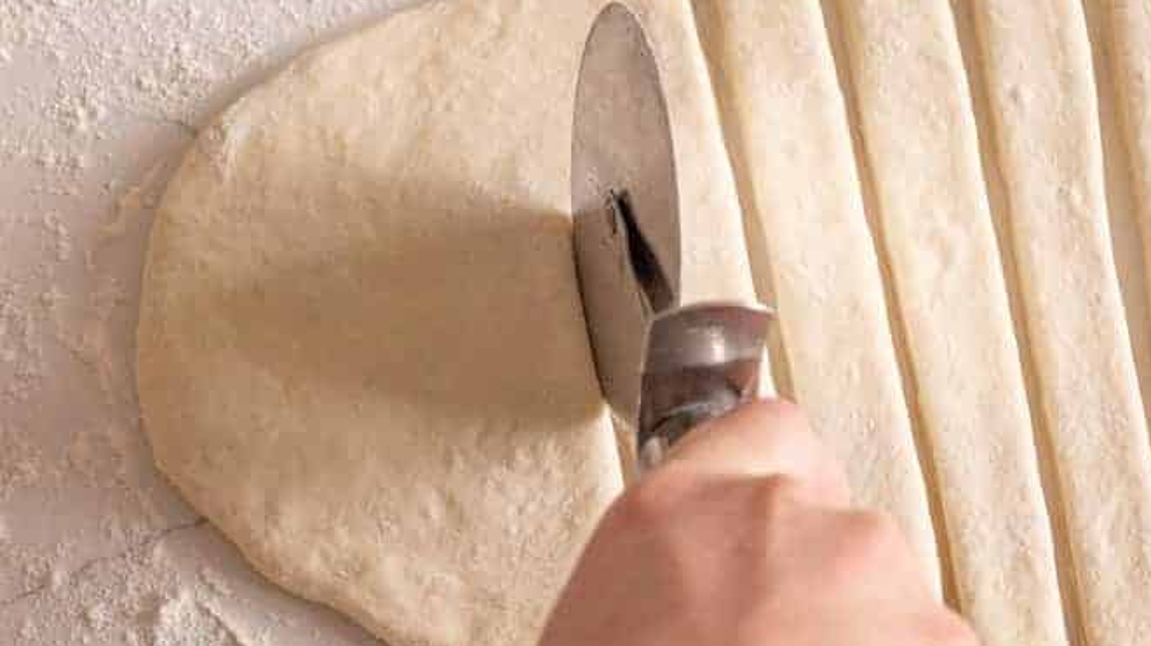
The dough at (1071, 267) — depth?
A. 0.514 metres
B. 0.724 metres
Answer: B
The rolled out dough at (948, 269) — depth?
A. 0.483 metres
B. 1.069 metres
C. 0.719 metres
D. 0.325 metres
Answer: C
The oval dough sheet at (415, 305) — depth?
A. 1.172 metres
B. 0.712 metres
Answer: B
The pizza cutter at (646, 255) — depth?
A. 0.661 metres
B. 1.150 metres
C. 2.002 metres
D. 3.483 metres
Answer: A
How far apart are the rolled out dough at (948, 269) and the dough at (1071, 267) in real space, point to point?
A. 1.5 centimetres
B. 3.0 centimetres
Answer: B
